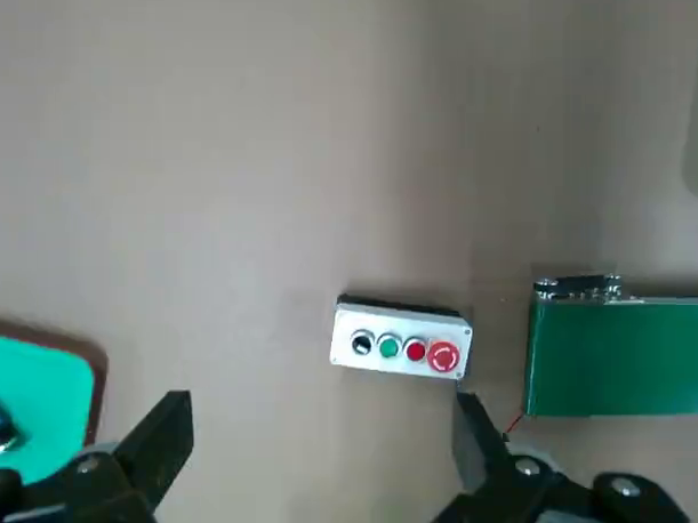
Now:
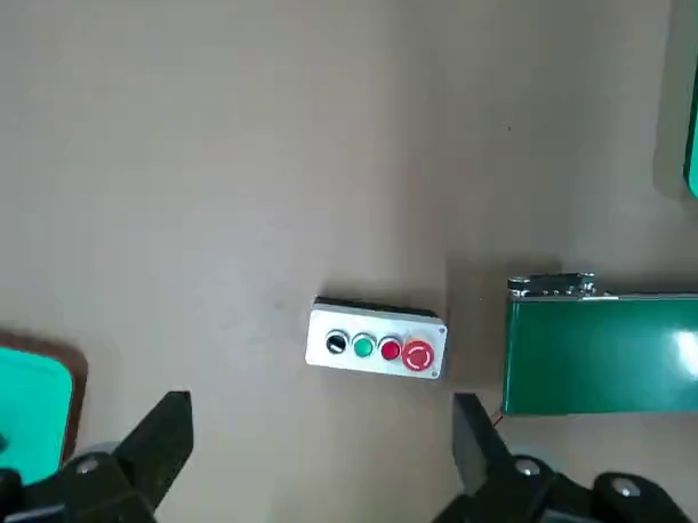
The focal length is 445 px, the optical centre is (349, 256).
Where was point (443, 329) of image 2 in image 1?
[469, 331]
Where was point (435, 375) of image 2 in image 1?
[459, 375]
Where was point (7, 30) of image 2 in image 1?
[29, 20]
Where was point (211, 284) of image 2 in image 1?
[233, 282]
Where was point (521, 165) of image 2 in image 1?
[549, 165]
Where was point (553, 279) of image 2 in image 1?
[578, 281]
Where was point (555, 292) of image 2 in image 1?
[581, 295]
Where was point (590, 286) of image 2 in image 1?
[615, 288]
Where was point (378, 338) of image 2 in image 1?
[404, 339]
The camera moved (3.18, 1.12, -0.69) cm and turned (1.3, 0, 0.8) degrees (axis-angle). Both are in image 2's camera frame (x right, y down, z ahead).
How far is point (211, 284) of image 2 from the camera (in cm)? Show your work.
Same point in image 1: (233, 282)
Lens distortion: small
Corrected for the turn = (233, 282) rotated by (-1.3, 0, -0.8) degrees = (233, 294)
Disparity in x = 233 - 211 = 22 px
Pixels from centre = 233 - 349 = -116 px
Depth = (focal length * move right - pixels from centre * move ahead) / disparity = (445 * 3.18 - (-116) * (-0.69)) / 22 = (1415.1 - 80.04) / 22 = 1335.06 / 22 = 60.7 cm
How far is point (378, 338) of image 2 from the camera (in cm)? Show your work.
Same point in image 1: (404, 339)
Lens distortion: small
Corrected for the turn = (404, 339) rotated by (-1.3, 0, -0.8) degrees = (405, 349)
Disparity in x = 405 - 378 = 27 px
Pixels from centre = 405 - 349 = 56 px
Depth = (focal length * move right - pixels from centre * move ahead) / disparity = (445 * 3.18 - 56 * (-0.69)) / 27 = (1415.1 - (-38.64)) / 27 = 1453.74 / 27 = 53.8 cm
